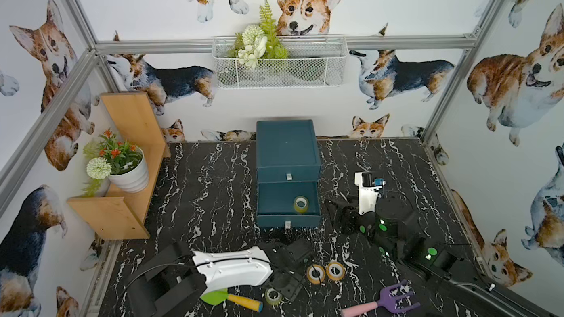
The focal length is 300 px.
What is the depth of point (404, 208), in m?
0.551
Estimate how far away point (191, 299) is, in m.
0.451
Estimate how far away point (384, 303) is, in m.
0.830
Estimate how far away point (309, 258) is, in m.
0.704
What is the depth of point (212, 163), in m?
1.175
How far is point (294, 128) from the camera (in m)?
0.963
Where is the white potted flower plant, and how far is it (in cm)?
(108, 159), 88.6 cm
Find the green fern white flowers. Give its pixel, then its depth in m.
(255, 42), 0.807 m
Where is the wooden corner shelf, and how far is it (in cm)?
(117, 214), 83.4 cm
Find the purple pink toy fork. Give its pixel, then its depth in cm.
(389, 301), 83.9 cm
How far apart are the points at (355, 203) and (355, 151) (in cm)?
58.8
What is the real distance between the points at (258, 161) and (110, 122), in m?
0.567
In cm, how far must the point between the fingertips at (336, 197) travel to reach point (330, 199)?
4.5
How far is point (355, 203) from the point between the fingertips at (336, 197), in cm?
9.6
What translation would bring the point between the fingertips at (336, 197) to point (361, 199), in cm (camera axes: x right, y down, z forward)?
3.3, -0.7, -10.0
